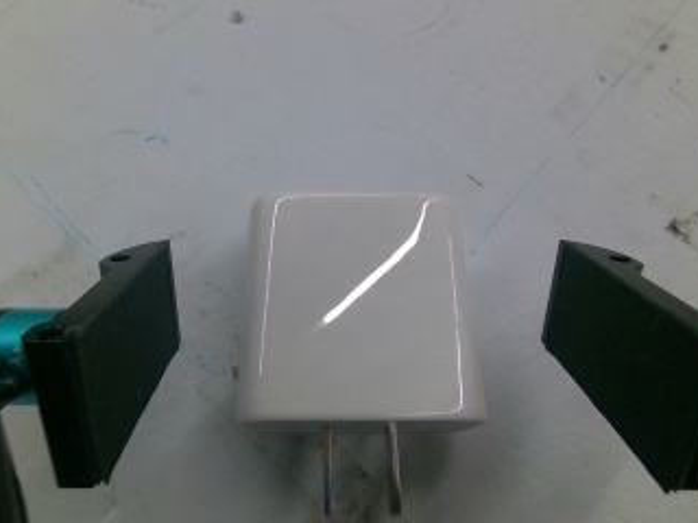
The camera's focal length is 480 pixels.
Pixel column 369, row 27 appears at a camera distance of 17 centimetres.
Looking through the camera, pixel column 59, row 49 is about 15 centimetres away.
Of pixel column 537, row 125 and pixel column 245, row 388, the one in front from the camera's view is pixel column 245, row 388.
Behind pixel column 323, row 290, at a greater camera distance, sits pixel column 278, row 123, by 5 centimetres.
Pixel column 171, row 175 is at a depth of 14 centimetres.
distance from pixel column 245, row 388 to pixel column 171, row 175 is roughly 8 centimetres
